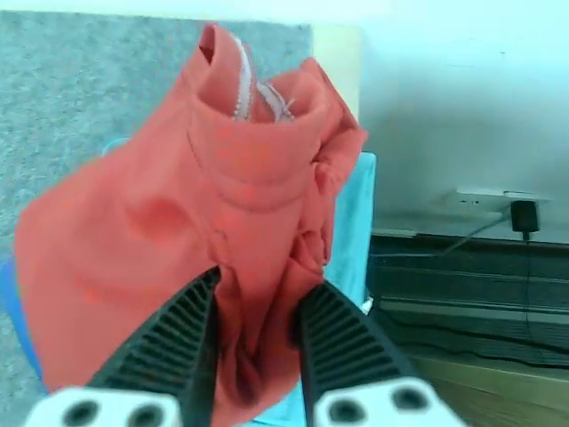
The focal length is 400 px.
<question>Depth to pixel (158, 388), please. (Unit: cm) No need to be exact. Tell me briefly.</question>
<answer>Pixel (158, 388) lies at roughly 8 centimetres from the camera.</answer>
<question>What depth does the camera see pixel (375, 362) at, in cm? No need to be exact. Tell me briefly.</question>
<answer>In camera coordinates, pixel (375, 362) has a depth of 9 centimetres.</answer>
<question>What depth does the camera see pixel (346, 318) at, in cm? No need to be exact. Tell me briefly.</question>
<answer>From the viewpoint of this photo, pixel (346, 318) is 10 centimetres away.</answer>
